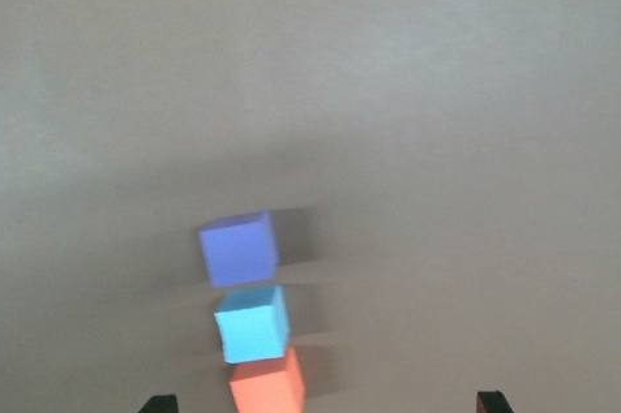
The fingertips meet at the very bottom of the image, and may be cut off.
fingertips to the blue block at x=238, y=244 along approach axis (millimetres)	337
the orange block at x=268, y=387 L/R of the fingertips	left
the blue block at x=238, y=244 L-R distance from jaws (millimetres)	left 108
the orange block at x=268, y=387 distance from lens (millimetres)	537
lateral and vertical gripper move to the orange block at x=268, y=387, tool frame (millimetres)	left 86, then down 165
